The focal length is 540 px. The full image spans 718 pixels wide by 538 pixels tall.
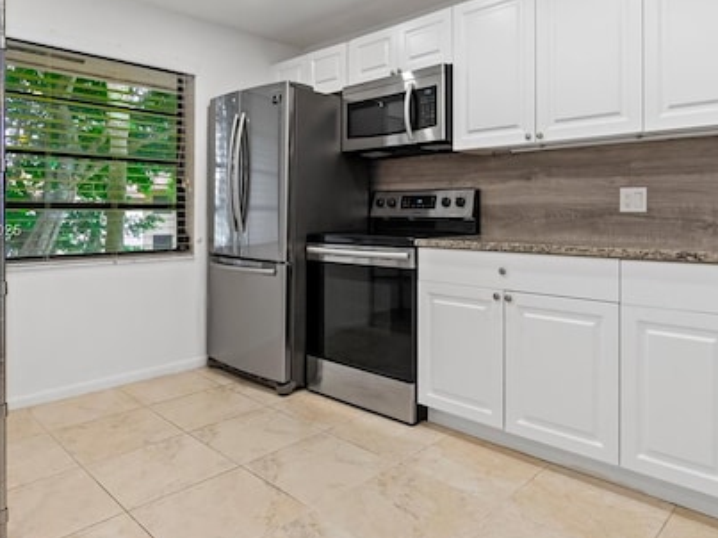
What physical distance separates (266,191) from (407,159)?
3.00 feet

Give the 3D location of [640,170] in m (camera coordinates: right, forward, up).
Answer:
(1.28, 2.41, 0.46)

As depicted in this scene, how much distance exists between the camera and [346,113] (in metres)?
3.17

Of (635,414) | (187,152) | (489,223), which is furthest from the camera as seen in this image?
(187,152)

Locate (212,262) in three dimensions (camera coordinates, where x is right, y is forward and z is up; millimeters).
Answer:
(-962, 3549, 50)

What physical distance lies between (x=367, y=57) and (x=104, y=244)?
75.2 inches

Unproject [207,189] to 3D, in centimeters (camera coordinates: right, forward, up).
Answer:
(-100, 354, 53)

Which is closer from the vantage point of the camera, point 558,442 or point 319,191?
point 558,442

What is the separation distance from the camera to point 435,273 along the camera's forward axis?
99.7 inches

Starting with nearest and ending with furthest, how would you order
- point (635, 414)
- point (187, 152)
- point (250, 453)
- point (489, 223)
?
point (635, 414), point (250, 453), point (489, 223), point (187, 152)

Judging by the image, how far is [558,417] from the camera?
85.1 inches

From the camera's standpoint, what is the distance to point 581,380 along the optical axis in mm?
2087

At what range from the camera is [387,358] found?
9.06ft

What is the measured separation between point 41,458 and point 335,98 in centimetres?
234

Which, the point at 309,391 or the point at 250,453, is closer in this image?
the point at 250,453

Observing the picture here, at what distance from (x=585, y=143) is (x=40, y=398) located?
10.1 feet

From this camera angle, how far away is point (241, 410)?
9.53 ft

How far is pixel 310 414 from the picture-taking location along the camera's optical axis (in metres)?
2.86

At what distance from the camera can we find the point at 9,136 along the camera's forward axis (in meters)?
2.82

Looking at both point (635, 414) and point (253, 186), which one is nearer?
point (635, 414)

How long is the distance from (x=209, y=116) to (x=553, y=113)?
220 centimetres

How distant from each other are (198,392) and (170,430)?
0.54 meters

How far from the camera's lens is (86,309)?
3.14 meters
